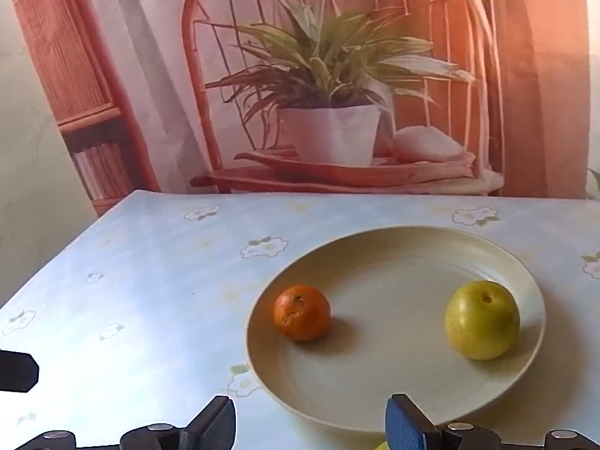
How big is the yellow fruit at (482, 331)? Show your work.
True size ≈ 4.7 cm
Edge pixels: (482, 280), (482, 360)
Size in the image = 360 - 280 = 80 px
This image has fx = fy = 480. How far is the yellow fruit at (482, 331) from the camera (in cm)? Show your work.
Depth = focal length · true size / size in the image = 480 · 4.7 / 80 = 28.2 cm
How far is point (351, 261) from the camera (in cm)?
37.6
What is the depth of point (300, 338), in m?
0.320
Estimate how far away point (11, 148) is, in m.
0.863
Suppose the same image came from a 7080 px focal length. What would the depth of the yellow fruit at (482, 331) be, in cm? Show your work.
Depth = focal length · true size / size in the image = 7080 · 4.7 / 80 = 415.9 cm
